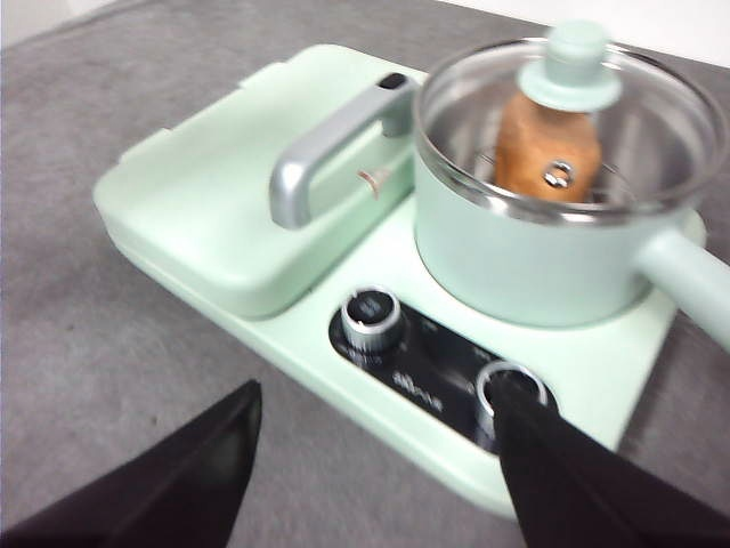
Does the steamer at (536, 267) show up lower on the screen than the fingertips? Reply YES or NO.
NO
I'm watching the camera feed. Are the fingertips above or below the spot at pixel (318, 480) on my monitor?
above
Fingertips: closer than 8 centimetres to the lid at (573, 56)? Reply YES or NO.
NO
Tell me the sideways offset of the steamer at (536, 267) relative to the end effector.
8.1 centimetres right
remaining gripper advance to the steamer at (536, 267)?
13.7 centimetres
